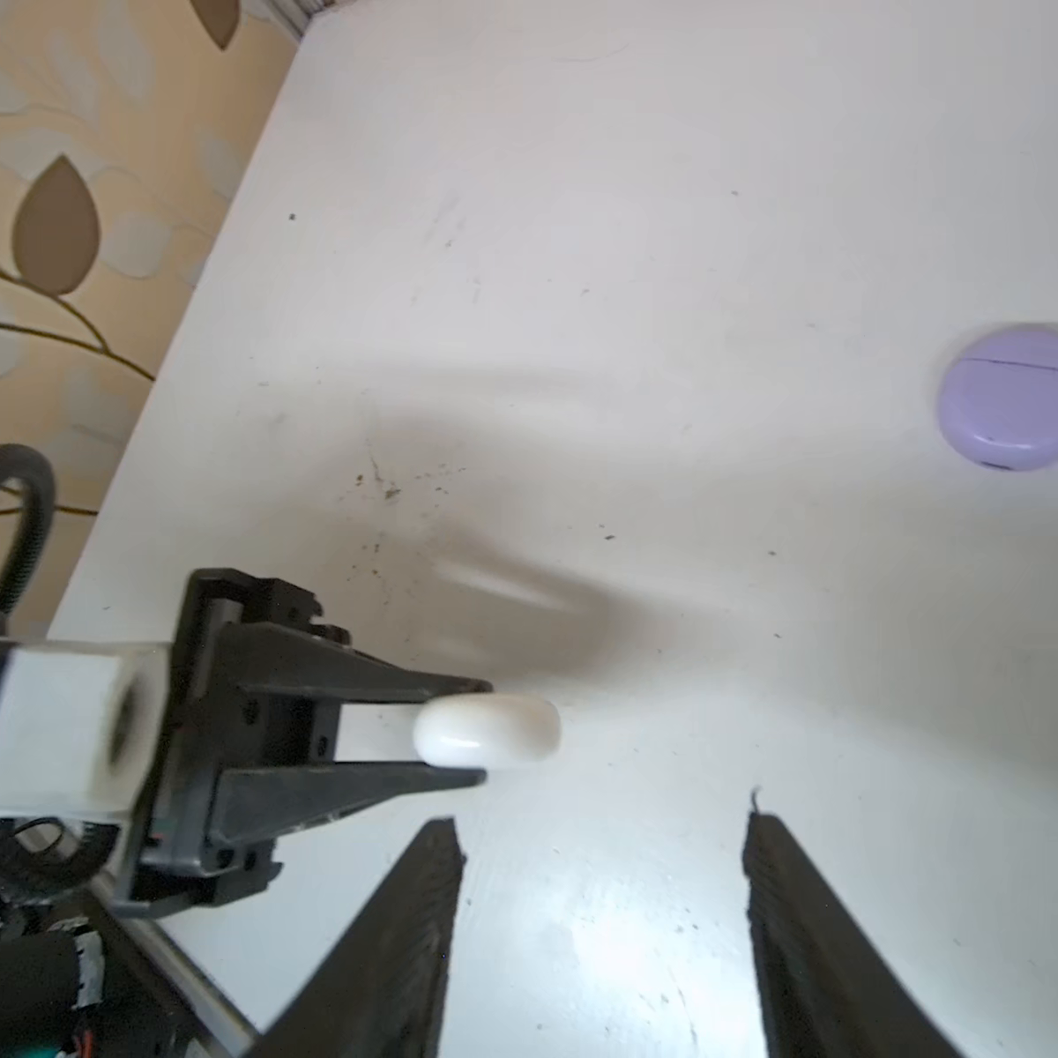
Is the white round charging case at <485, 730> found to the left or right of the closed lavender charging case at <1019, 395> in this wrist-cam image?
left
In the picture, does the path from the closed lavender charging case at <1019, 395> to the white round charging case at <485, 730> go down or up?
down
